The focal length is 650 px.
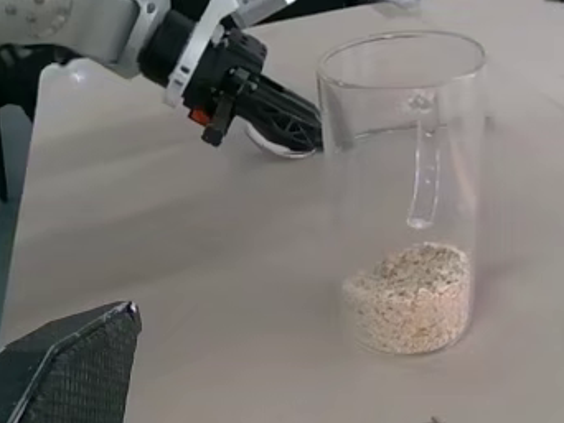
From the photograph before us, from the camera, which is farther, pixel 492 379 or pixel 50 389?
pixel 492 379

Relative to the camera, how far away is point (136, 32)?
1.321 feet

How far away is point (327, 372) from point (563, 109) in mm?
310

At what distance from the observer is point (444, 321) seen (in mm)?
277

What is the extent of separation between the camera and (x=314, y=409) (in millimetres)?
260

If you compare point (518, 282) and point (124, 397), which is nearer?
point (124, 397)

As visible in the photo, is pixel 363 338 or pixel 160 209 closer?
pixel 363 338

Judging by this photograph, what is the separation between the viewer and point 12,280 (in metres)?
0.371

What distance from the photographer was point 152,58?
40.9cm

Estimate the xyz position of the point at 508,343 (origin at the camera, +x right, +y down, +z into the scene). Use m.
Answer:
(0.099, 0.058, 0.276)

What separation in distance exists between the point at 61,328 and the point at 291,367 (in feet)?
0.685

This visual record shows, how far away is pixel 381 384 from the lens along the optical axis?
0.267 metres

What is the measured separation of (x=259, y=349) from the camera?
0.295 m

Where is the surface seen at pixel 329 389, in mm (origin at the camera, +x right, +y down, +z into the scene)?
(20, 75, 268)

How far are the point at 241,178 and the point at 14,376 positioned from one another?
0.382m

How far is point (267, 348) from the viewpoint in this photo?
29.5cm

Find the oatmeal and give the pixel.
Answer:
(408, 292)

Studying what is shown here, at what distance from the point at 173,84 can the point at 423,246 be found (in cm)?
20.6
